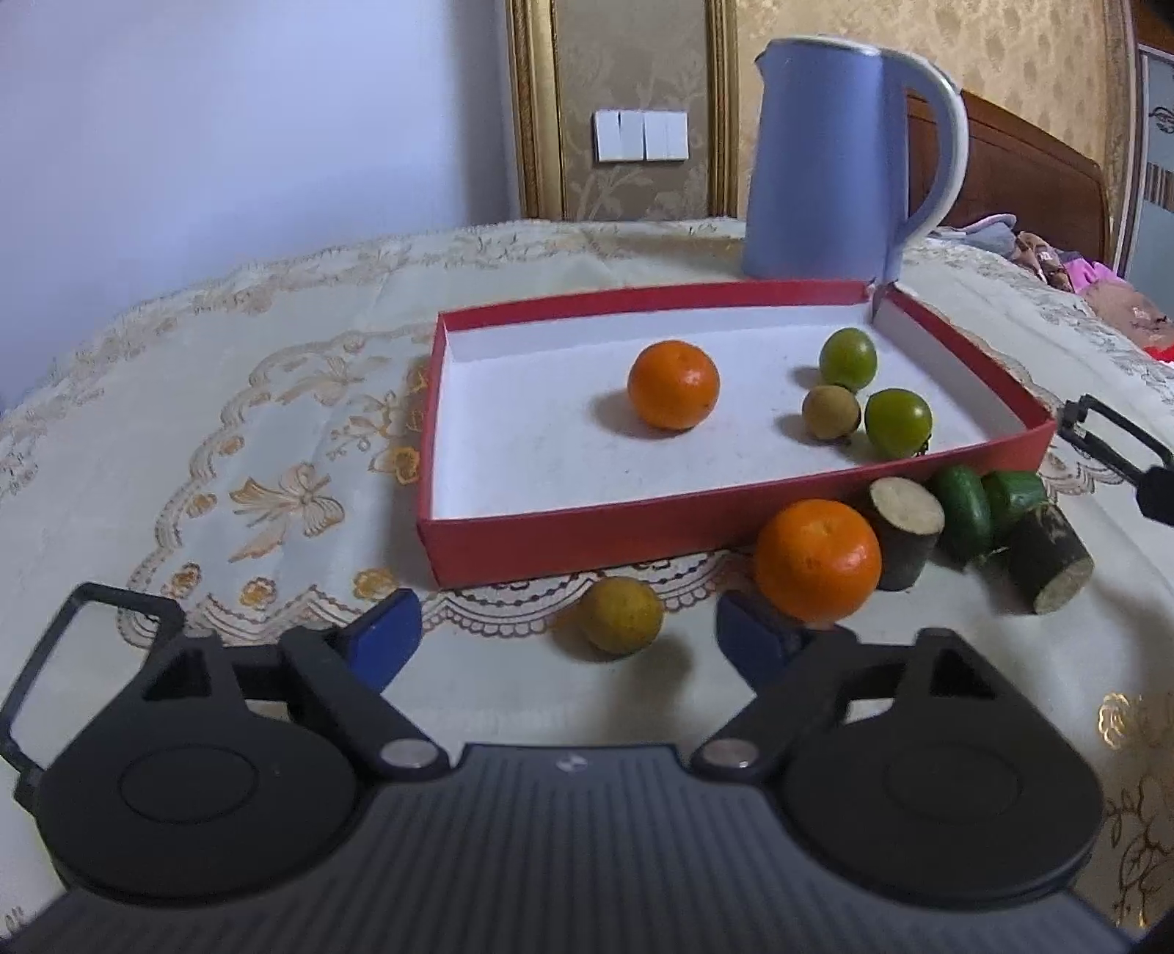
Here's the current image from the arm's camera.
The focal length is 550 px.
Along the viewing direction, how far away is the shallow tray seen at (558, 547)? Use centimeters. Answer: Around 18.7 cm.
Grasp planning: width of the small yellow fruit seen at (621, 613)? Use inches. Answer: About 1.0 in across.
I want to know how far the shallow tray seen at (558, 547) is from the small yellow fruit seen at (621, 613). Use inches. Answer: About 1.4 in apart.
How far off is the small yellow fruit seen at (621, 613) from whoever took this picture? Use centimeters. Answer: Roughly 16.3 cm.
